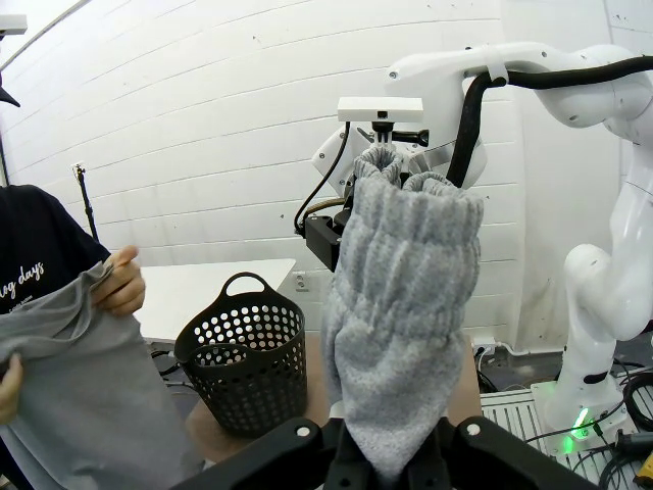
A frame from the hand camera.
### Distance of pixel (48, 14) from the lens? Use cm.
162.7 cm

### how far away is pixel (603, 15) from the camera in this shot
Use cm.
114.9 cm

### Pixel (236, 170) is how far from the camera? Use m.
1.822 m

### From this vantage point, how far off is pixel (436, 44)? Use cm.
144.6 cm

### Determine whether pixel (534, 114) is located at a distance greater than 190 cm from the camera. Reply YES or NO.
NO

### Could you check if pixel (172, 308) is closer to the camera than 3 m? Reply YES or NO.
YES

